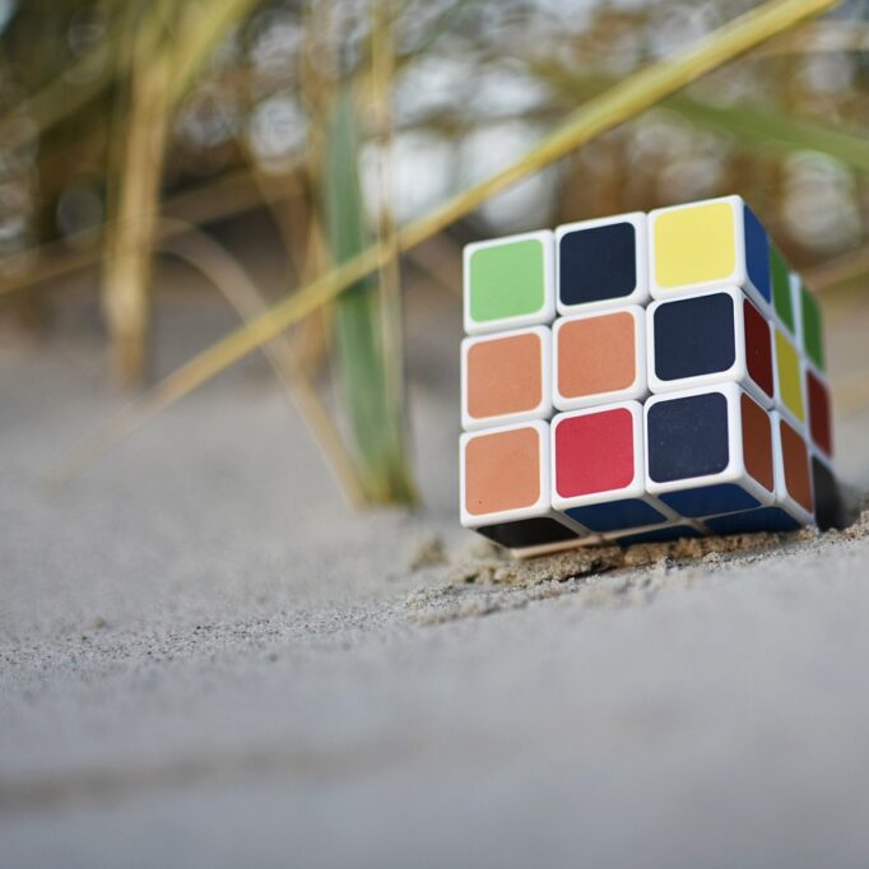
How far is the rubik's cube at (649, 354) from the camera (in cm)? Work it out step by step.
Edge pixels: (460, 387), (829, 387)
Actual span ≈ 6.8 cm
Span in the image = 829 − 460 = 369 px
Focal length ≈ 2360 px
Depth = focal length × actual span ÷ span in the image = 2360 × 6.8 ÷ 369 = 43.5 cm
